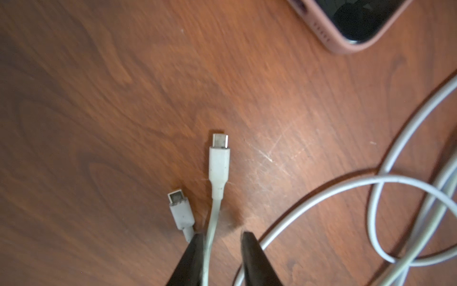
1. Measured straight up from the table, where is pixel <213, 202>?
0 millimetres
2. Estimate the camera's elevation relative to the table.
84 millimetres
